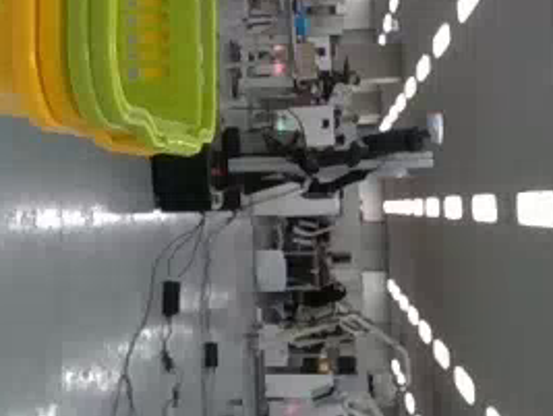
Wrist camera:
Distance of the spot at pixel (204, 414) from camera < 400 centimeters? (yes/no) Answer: no
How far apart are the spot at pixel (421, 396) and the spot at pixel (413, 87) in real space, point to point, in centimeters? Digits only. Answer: 320.2
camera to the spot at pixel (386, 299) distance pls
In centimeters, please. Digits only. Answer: 855.4
